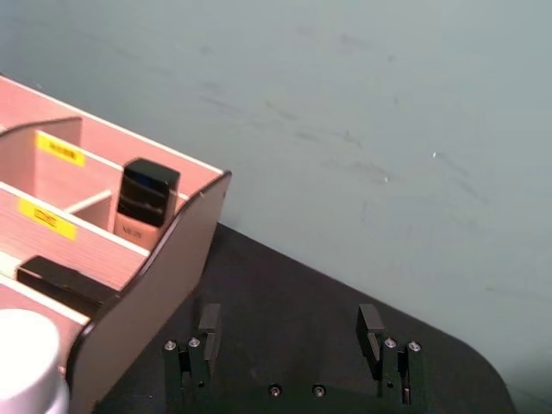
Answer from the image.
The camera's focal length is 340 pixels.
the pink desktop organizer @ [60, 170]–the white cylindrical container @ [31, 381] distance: 242 millimeters.
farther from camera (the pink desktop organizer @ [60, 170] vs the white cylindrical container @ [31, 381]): The pink desktop organizer.
